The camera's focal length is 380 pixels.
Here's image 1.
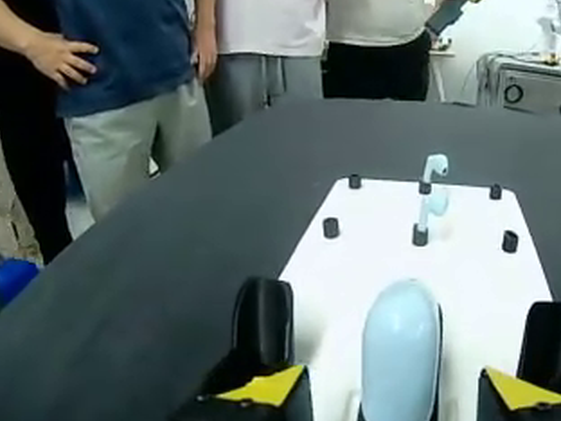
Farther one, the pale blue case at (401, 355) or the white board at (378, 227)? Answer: white board
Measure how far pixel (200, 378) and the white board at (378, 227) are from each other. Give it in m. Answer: 0.158
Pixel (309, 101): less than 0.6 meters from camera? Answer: no
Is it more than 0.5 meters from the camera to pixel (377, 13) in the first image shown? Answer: yes
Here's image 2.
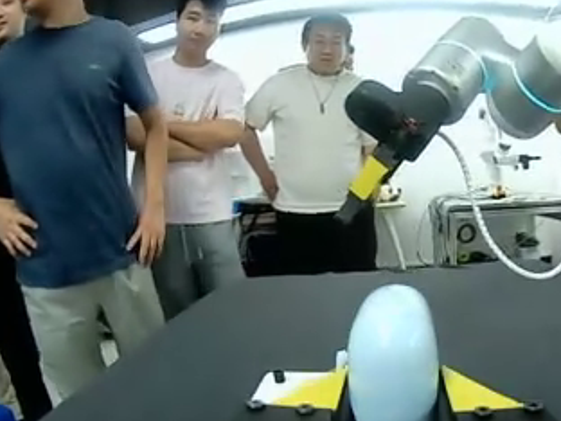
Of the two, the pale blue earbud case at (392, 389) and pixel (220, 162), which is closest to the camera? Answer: pale blue earbud case at (392, 389)
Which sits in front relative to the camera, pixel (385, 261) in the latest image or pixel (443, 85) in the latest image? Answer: pixel (443, 85) in the latest image
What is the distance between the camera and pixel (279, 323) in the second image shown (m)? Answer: 0.539
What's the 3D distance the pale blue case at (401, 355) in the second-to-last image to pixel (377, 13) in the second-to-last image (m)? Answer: 1.435
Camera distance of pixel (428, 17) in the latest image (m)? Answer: 2.844
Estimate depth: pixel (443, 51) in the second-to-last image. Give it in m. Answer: 2.406
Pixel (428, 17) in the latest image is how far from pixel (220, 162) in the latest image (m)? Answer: 2.619
